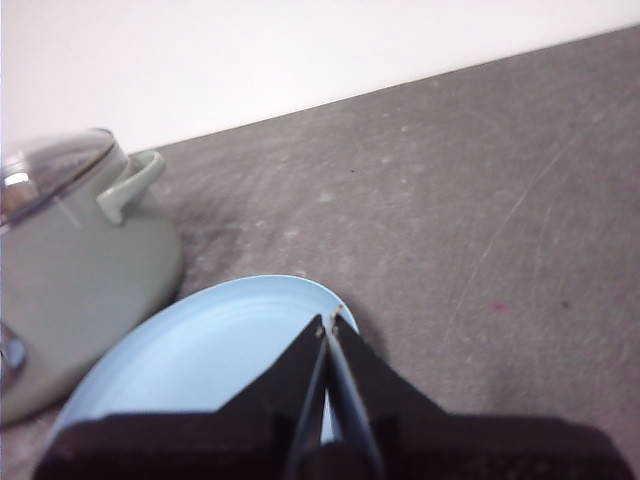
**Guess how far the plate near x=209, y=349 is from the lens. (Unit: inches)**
12.9 inches.

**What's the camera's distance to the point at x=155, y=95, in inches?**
31.2 inches.

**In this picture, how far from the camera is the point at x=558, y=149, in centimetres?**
40.6 centimetres.

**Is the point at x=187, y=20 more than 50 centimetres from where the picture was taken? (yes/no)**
Yes.

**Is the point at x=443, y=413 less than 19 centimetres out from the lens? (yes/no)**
Yes.

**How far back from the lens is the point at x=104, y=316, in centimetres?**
32.2 centimetres.

